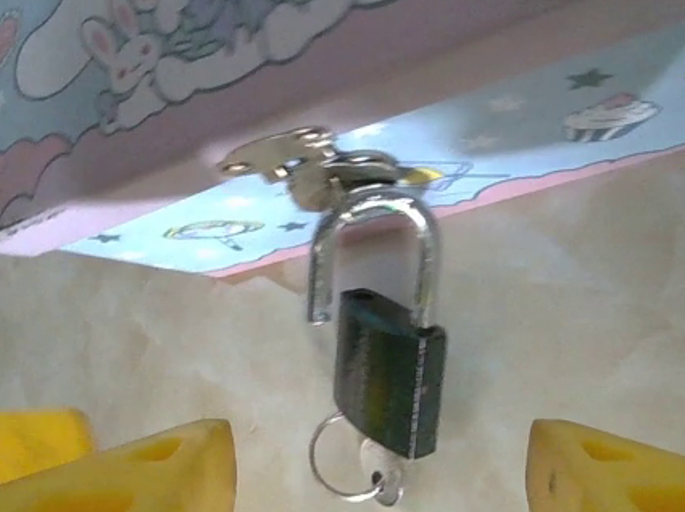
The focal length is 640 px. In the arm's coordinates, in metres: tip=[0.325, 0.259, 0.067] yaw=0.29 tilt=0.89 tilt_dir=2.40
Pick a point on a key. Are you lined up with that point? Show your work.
Key: at (381, 477)
Going straight down, the gripper lands at: (516, 431)
Error right in the picture ≈ -0.035 m
Error up in the picture ≈ -0.012 m
Picture right, in the arm's axes = (cos(yaw), sin(yaw)) = (cos(0.29), sin(0.29)) = (0.958, 0.286)
Picture up, in the arm's axes = (-sin(yaw), cos(yaw)) = (-0.286, 0.958)
Move = error right * picture right + error up * picture up = -0.035 * (0.958, 0.286) + (-0.012) * (-0.286, 0.958) = (-0.030, -0.022) m
Target = tip + move = (0.325, 0.259) + (-0.030, -0.022) = (0.295, 0.237) m
Distance to move = sqrt((-0.030)^2 + (-0.022)^2) = 0.037 m
Lined up (within 0.02 m)? 0.037 >= 0.02, so no
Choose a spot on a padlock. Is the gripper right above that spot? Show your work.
Padlock: at (389, 372)
Going straight down, the gripper lands at: (516, 431)
Error right in the picture ≈ -0.019 m
Error up in the picture ≈ 0.012 m
Picture right, in the arm's axes = (cos(yaw), sin(yaw)) = (cos(0.29), sin(0.29)) = (0.958, 0.286)
Picture up, in the arm's axes = (-sin(yaw), cos(yaw)) = (-0.286, 0.958)
Move = error right * picture right + error up * picture up = -0.019 * (0.958, 0.286) + 0.012 * (-0.286, 0.958) = (-0.022, 0.006) m
Target = tip + move = (0.325, 0.259) + (-0.022, 0.006) = (0.303, 0.265) m
Distance to move = sqrt((-0.022)^2 + 0.006^2) = 0.023 m
Lined up (within 0.02 m)? 0.023 >= 0.02, so no
